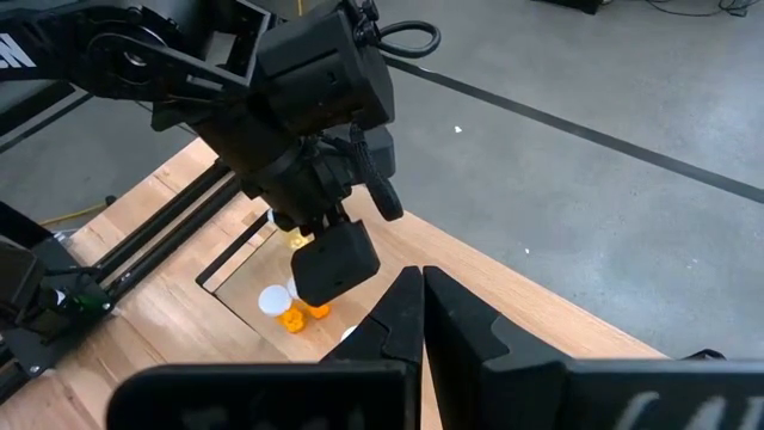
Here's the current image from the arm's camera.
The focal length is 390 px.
grip width for the white cap seen at (275,302) ... 1.0 in
range to the white cap seen at (275,302) ... 12.9 in
